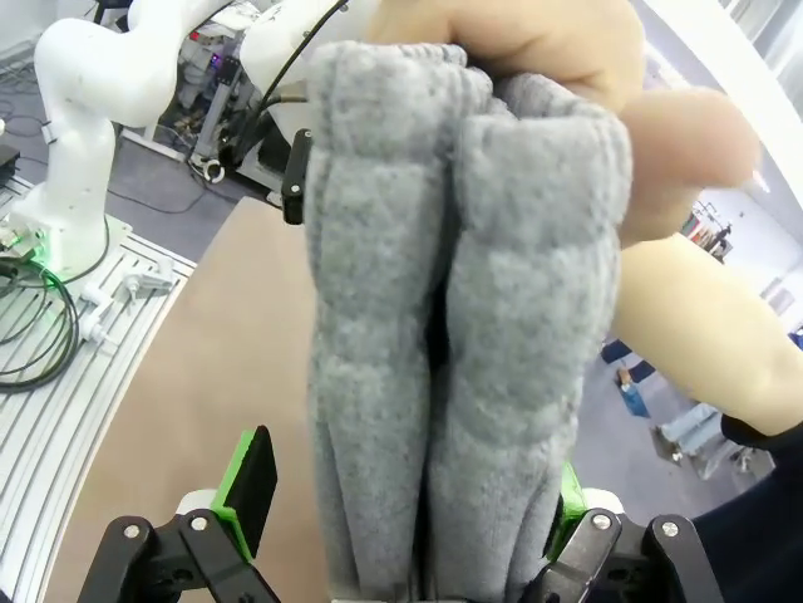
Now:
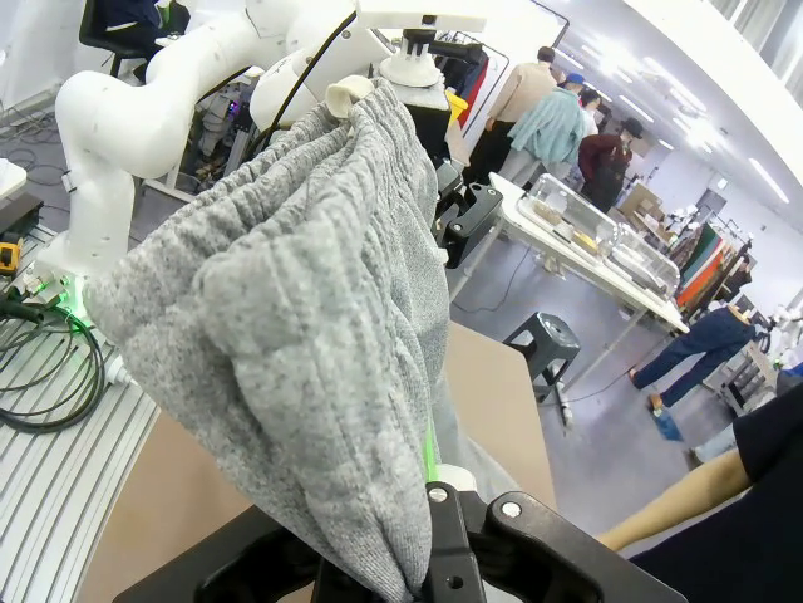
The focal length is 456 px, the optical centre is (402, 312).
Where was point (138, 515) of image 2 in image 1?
[114, 480]
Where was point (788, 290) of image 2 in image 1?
[763, 277]
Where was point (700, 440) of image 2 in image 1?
[667, 418]
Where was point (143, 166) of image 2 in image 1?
[131, 114]
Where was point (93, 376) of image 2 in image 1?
[67, 332]
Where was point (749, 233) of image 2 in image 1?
[728, 218]
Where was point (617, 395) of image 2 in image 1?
[587, 367]
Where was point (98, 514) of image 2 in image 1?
[72, 477]
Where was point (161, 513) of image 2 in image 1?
[137, 477]
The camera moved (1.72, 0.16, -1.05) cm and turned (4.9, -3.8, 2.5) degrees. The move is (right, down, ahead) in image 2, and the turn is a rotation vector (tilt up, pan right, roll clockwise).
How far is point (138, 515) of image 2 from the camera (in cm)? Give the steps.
Same point in image 1: (114, 480)
Lens distortion: too large to triangulate
Estimated depth ≈ 37.2 cm
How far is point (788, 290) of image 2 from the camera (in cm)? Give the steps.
Same point in image 1: (763, 277)
Lens distortion: too large to triangulate
Estimated depth ≈ 466.3 cm
